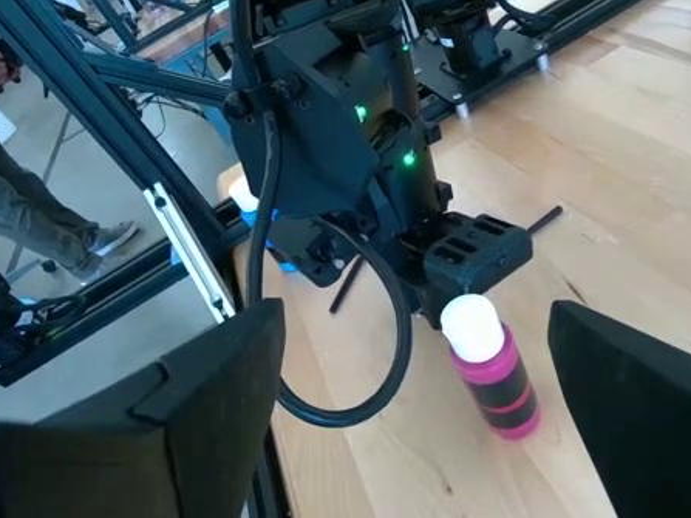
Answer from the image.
Please say which way the bottle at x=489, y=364 must be moved horizontally for it to be centred in this photo.

Left.

If we moved the white cap at x=472, y=323 instead of the camera, which way sideways would it need to go to be horizontally centred in the photo?

Left.

